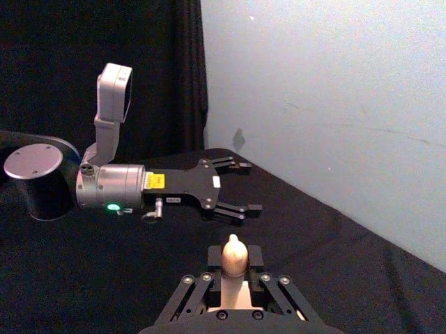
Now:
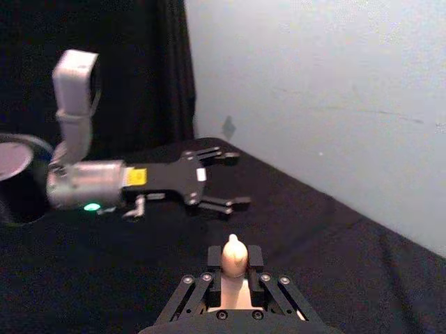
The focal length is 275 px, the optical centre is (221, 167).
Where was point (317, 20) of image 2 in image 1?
[329, 42]
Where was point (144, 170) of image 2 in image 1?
[163, 175]
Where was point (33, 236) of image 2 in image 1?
[52, 233]
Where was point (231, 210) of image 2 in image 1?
[244, 216]
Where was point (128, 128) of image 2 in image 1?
[142, 136]
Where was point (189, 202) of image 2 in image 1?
[205, 206]
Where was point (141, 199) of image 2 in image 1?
[160, 202]
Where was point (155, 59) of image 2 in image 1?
[172, 71]
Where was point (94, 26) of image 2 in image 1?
[116, 38]
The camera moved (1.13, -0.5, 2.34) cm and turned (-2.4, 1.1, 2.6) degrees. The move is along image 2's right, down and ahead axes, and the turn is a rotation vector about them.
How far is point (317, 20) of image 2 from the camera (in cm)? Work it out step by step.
In image 1: (329, 42)
Lens distortion: small
Without the rotation = (329, 42) rotated by (2.4, -1.1, -2.6) degrees = (319, 24)
Disparity in y = 24 - 20 = 4 px, too small to triangulate
Depth ≈ 46.0 cm
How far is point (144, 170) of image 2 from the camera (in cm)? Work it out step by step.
In image 1: (163, 175)
Lens distortion: small
Without the rotation = (163, 175) rotated by (2.4, -1.1, -2.6) degrees = (158, 166)
Disparity in x = 158 - 144 = 14 px
Pixels from centre = 158 - 221 = -63 px
Depth = (focal length · move right - pixels from centre · move ahead) / disparity = (275 · 1.13 - (-63) · 2.34) / 14 = (310.75 - (-147.42)) / 14 = 458.17 / 14 = 32.7 cm
